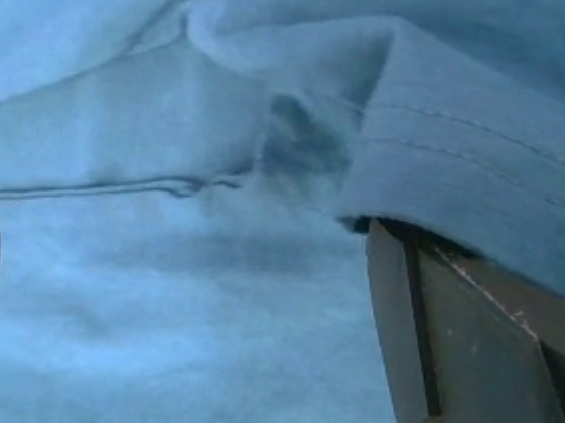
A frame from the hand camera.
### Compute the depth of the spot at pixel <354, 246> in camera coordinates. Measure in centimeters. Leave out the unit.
19.4

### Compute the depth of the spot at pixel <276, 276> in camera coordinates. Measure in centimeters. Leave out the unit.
20.3

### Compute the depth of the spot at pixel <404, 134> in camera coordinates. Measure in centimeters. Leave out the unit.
13.7

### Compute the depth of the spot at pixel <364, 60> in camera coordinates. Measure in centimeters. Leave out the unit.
17.0

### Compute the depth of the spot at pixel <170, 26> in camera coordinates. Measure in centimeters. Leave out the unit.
20.4

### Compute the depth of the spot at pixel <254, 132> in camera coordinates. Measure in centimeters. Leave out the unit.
20.4

